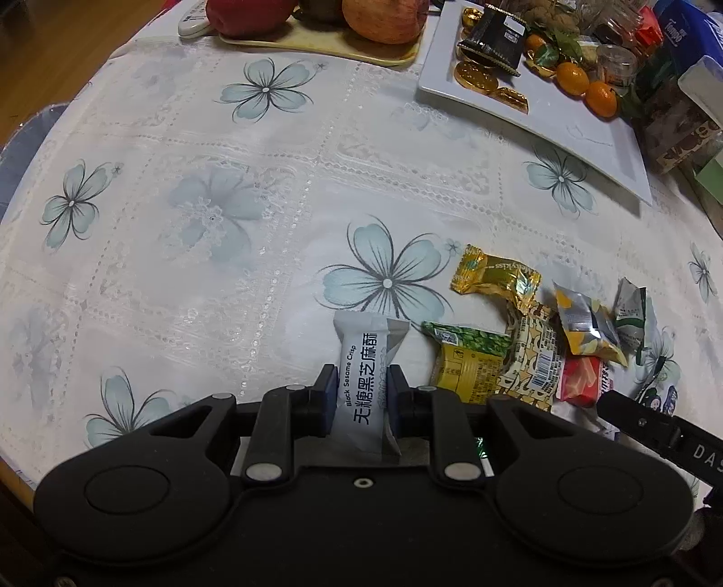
- distant one of the spot at pixel (618, 131), the spot at pixel (185, 262): The spot at pixel (618, 131)
- farther target (the spot at pixel (363, 76), the spot at pixel (211, 283)): The spot at pixel (363, 76)
- the spot at pixel (292, 193) vs the spot at pixel (261, 558) nearer: The spot at pixel (261, 558)
- the spot at pixel (137, 418) distance from viewpoint: 16 cm
- estimated 3D distance, the spot at pixel (261, 558) to the spot at pixel (211, 283): 17 cm
- 3D dist the spot at pixel (618, 131) to the spot at pixel (137, 418): 50 cm
